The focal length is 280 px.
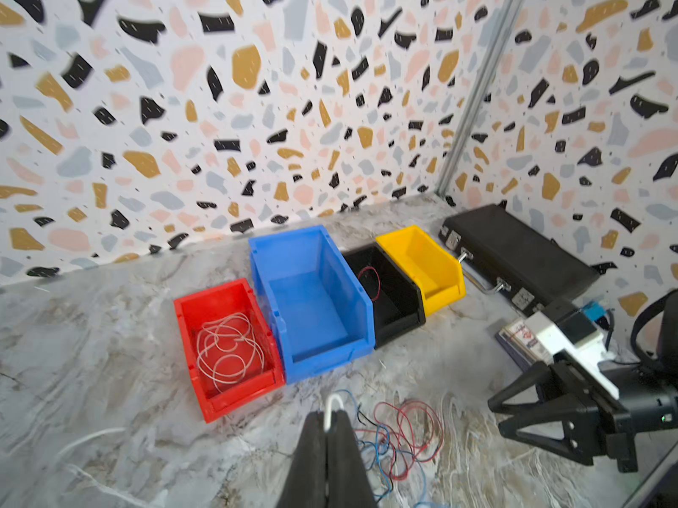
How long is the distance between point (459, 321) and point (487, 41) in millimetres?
650

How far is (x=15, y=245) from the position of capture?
46.8 centimetres

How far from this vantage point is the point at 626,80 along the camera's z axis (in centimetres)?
57.7

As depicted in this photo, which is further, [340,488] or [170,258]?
[170,258]

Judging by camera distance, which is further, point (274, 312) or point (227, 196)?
point (227, 196)

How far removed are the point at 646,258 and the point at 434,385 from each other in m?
0.511

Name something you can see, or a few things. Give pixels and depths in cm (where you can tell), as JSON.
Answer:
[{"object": "white cable", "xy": [333, 398]}, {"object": "red bin", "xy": [184, 335], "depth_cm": 40.8}]

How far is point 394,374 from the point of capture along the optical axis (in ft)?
1.619

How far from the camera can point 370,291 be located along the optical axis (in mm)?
616

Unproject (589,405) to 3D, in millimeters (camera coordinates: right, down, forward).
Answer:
(238, 136, 276)

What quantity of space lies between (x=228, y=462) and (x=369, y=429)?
8.03 inches

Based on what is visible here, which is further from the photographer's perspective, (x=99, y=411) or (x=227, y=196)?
(x=227, y=196)

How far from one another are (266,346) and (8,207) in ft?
1.519

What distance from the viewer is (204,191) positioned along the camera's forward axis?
1.965ft

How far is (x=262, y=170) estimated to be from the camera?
2.102 feet

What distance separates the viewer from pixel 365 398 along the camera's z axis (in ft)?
1.499

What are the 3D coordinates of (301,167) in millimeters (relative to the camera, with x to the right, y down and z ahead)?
(-91, -192, 688)

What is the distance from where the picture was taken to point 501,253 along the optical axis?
26.13 inches
